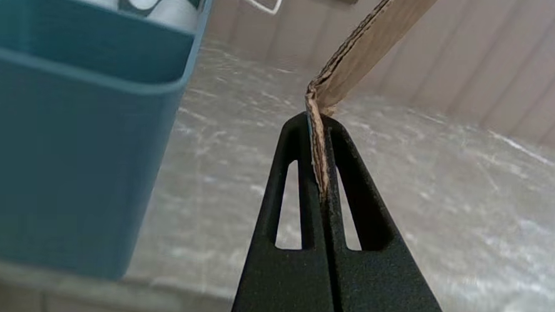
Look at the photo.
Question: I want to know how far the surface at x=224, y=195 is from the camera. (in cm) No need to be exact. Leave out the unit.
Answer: 43

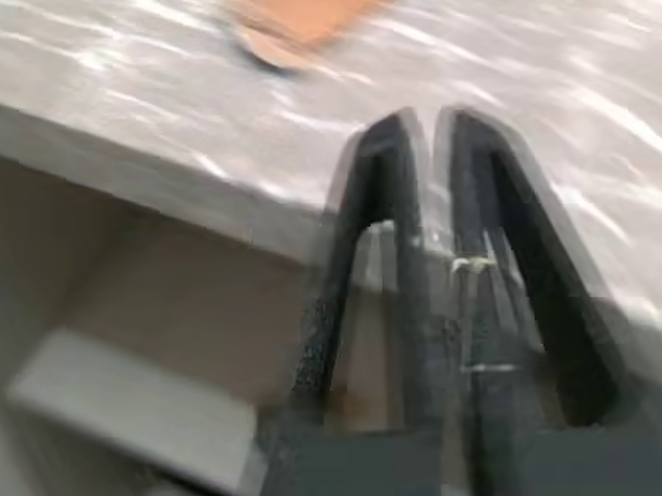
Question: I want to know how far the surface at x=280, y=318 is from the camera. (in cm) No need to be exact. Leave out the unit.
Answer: 83

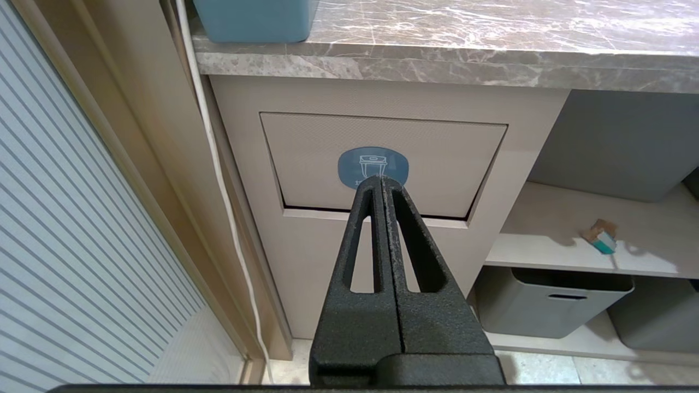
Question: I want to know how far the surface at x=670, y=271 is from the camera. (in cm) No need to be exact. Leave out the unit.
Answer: 64

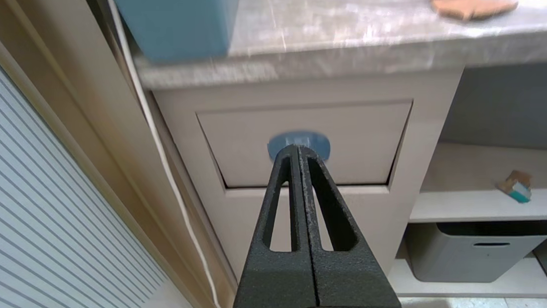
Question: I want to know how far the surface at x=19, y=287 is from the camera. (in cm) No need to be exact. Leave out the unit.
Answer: 33

